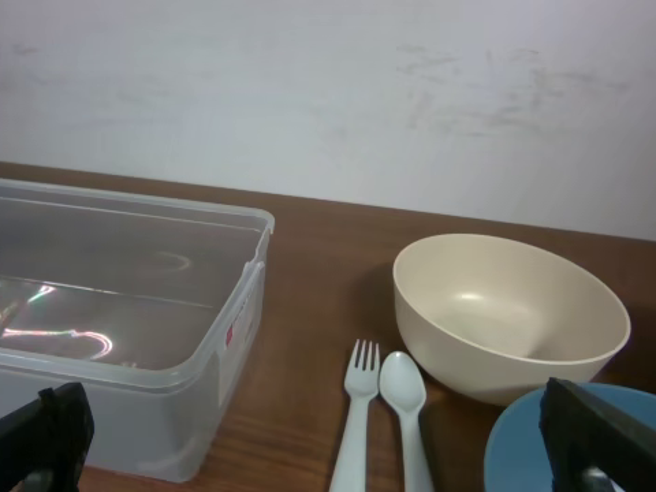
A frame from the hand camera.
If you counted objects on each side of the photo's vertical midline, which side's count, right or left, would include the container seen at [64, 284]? left
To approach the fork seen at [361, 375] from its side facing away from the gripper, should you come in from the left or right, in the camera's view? right
